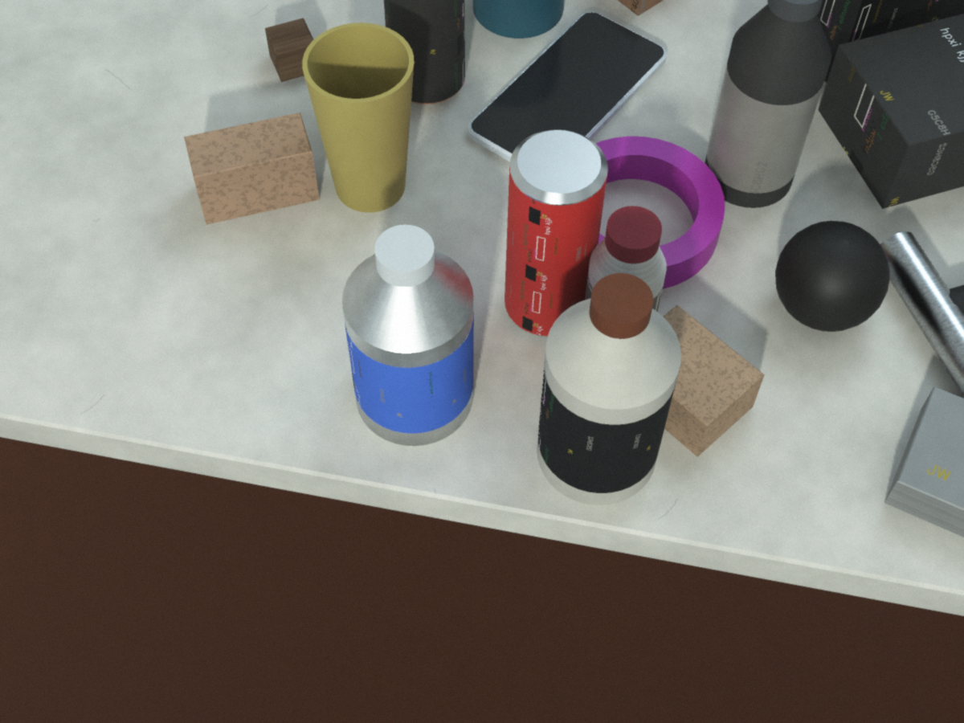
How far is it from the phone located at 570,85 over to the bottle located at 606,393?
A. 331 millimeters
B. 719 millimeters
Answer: A.
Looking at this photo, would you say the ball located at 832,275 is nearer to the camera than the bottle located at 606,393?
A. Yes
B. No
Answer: B.
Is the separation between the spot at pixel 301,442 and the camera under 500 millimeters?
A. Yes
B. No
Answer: B.
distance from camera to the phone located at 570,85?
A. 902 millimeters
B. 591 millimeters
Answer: A.
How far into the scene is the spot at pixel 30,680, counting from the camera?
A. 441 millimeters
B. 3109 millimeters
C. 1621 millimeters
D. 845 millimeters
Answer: C.
